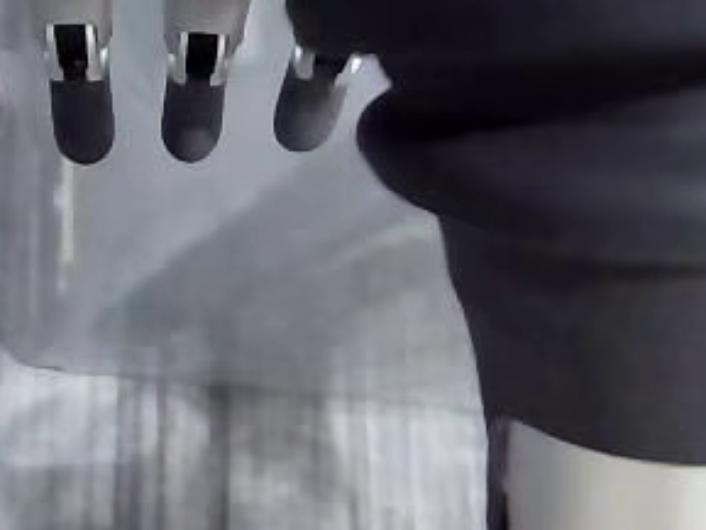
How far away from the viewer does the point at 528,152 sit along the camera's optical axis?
62 mm

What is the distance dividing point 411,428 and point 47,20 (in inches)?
23.25

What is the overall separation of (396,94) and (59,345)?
52.2 cm

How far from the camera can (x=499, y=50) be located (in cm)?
6.0

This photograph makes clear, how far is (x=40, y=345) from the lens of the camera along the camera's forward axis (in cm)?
53.7

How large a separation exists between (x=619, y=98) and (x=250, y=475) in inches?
23.33

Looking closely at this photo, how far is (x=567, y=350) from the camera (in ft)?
0.241

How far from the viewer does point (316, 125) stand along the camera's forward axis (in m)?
0.167

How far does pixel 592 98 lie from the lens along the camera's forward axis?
0.196 ft

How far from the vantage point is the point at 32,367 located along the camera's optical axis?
536mm

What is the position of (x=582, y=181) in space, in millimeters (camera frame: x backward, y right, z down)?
(-60, 17, -6)

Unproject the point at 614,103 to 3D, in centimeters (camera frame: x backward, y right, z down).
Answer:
(-5.9, 1.9, -1.2)

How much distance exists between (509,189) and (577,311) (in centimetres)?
1.4

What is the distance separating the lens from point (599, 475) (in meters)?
0.080

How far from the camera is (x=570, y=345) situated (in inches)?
2.89

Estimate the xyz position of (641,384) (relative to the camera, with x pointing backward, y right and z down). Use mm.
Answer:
(-72, 25, 11)

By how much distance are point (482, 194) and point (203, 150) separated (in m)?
0.125

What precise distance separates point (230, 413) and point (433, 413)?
0.637 ft
